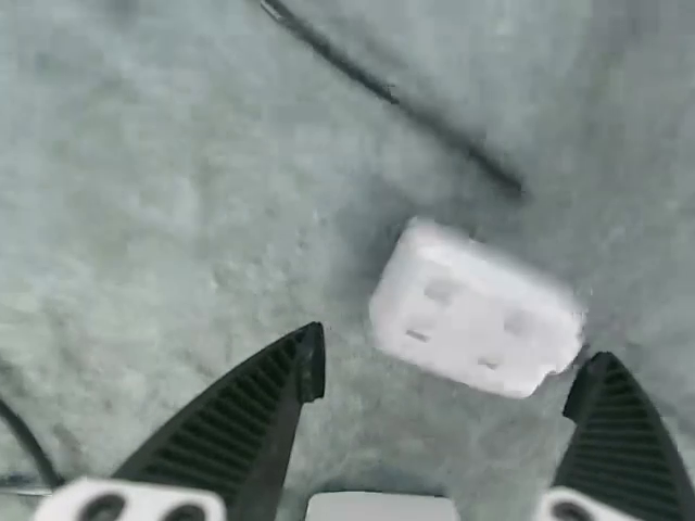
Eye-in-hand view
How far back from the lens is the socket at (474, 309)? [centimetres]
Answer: It's about 12.0 centimetres away.
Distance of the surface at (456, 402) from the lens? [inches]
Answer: Close to 5.9 inches.
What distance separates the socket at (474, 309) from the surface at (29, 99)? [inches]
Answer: Close to 4.7 inches.
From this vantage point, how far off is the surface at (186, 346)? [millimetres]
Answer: Looks like 138 millimetres.
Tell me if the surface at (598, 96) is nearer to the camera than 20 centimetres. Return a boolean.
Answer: True
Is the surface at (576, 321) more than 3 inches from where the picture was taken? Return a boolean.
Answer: True
